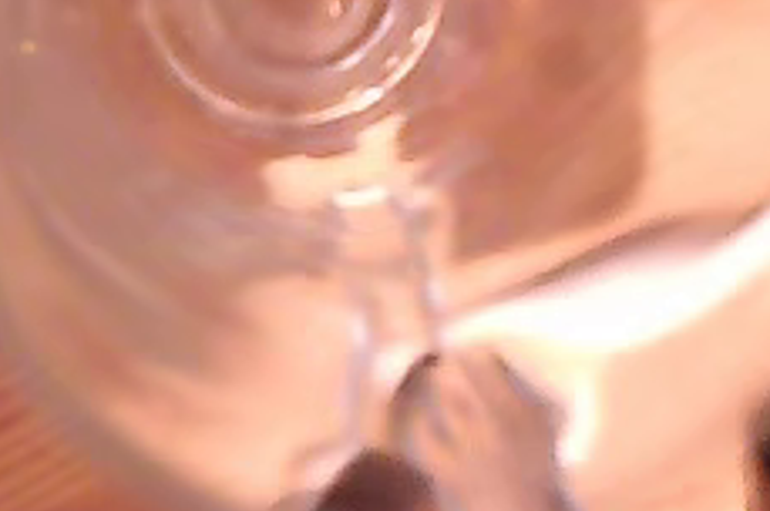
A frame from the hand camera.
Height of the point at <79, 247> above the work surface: 0 mm.
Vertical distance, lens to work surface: 201 mm.
